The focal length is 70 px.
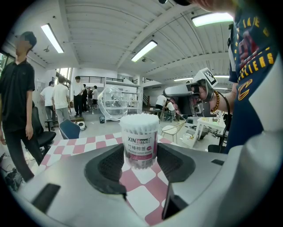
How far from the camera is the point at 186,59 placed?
6.689 feet

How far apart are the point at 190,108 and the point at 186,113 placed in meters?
0.021

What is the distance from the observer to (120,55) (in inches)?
89.63

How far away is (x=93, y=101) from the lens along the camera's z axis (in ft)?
13.041

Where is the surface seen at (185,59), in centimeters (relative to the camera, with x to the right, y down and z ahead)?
(189.2, -222.2, 206.2)

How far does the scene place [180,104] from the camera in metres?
0.213

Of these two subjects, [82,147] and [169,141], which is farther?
[169,141]

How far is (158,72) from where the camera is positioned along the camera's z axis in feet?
11.484

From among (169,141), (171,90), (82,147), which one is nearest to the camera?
(171,90)

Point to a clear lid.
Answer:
(111, 104)

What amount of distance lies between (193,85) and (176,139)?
2220 mm

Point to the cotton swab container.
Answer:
(139, 142)

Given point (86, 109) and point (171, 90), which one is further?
point (86, 109)

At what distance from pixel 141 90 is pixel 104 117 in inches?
103.20

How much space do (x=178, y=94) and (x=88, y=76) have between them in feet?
31.296

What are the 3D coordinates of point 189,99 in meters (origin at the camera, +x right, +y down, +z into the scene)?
(0.158, -0.040, 0.189)

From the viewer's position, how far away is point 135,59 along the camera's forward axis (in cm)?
207.8

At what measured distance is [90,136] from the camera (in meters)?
1.689

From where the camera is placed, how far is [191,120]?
3.128 metres
